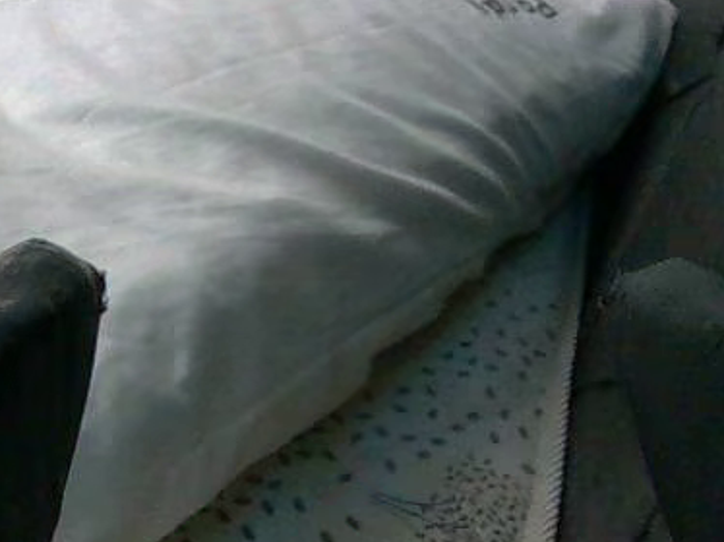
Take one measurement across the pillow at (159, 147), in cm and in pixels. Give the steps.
Physical size ≈ 25.4 cm
Endpoints: (28, 1), (363, 376)
Apparent size = √((363 - 28)² + (376 - 1)²) = 503 px
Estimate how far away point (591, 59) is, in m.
0.518
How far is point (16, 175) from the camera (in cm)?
29.8
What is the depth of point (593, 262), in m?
0.549
